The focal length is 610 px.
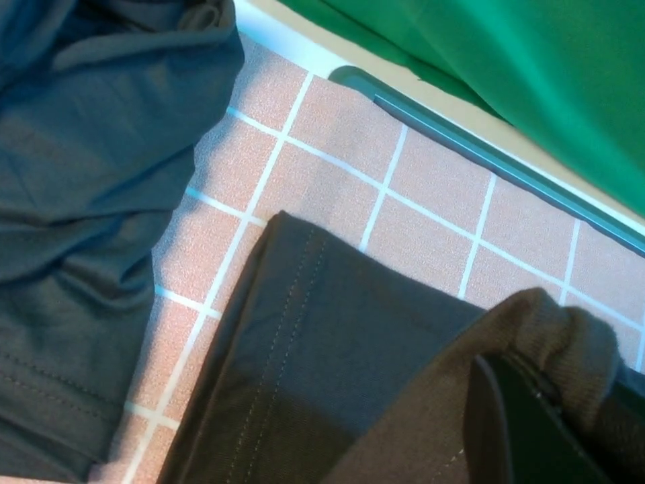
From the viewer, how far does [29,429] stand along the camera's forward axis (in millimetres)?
178

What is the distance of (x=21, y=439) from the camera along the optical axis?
0.582 feet

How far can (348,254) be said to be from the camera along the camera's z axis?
0.784 feet

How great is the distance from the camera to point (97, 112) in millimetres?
202

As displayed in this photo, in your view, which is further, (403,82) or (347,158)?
(403,82)

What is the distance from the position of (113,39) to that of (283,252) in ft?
0.306

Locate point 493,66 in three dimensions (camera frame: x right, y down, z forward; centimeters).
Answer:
(7.0, -7.2, 25.3)

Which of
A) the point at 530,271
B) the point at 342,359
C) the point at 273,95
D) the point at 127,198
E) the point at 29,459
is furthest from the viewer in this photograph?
the point at 530,271

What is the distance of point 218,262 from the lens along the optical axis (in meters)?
0.219

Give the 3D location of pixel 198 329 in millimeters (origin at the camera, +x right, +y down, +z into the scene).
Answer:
(-43, 31, 210)

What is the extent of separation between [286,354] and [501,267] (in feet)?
0.351

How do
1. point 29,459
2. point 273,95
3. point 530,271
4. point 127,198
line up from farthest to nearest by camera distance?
1. point 530,271
2. point 273,95
3. point 127,198
4. point 29,459

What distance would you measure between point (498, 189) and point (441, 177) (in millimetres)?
30

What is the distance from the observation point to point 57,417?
18.0 centimetres

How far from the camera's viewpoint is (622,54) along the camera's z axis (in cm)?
23.0

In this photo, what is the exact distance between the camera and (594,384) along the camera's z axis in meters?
0.094

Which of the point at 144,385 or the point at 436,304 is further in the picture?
the point at 436,304

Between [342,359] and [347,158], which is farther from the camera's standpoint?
[347,158]

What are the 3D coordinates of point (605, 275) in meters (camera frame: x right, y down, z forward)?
(0.130, 0.016, 0.288)

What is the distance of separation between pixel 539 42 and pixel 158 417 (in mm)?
195

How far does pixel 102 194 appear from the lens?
0.196 meters

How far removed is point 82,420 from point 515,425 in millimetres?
139

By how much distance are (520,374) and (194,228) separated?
5.59 inches
